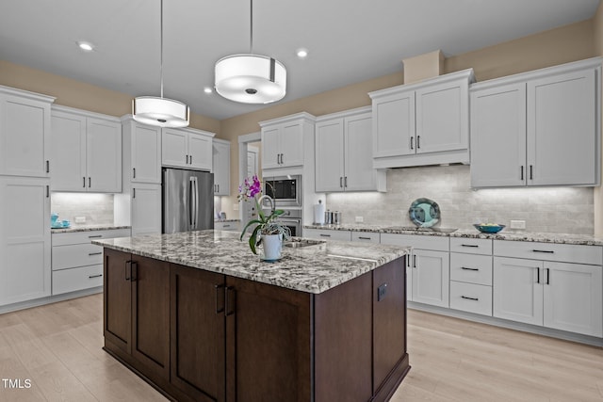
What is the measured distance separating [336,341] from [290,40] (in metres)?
3.13

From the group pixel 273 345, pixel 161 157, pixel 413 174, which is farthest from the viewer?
pixel 161 157

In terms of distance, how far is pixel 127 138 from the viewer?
15.3 feet

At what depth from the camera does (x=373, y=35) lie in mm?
3332

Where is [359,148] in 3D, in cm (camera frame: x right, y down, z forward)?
(80, -73, 435)

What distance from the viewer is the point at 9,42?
3.42m

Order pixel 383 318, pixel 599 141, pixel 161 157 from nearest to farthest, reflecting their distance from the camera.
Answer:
pixel 383 318
pixel 599 141
pixel 161 157

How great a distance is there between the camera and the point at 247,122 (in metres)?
6.19

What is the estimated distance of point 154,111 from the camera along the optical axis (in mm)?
2336

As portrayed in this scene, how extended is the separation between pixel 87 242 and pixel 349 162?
3695mm

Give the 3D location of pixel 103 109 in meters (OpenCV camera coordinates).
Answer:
(-3.02, -1.39, 4.78)

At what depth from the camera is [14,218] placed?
3568 mm

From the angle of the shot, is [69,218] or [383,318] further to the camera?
[69,218]

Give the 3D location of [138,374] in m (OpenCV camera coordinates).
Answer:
(-1.17, 1.25, 2.26)

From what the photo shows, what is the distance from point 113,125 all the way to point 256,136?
2367 millimetres

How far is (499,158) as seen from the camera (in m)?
3.28

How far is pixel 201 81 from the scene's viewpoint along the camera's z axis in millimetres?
4547

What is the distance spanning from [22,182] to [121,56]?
6.10 ft

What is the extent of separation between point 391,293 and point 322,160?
9.59ft

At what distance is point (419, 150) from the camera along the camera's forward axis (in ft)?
12.1

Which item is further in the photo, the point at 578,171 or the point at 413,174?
the point at 413,174

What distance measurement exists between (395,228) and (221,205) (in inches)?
156
